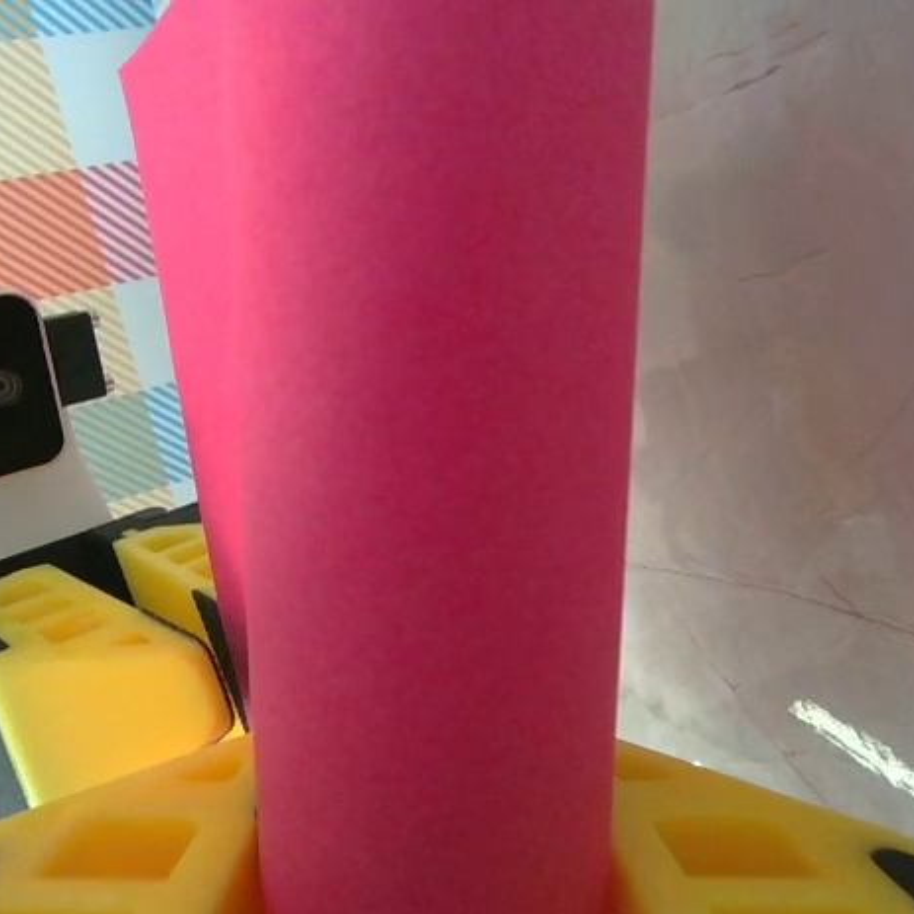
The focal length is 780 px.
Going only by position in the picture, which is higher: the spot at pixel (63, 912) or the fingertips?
The fingertips.
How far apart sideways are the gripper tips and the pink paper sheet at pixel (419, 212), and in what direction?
1mm to the left.
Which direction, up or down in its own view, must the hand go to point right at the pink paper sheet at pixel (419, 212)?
Up.
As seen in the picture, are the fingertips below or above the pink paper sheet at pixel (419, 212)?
Below.
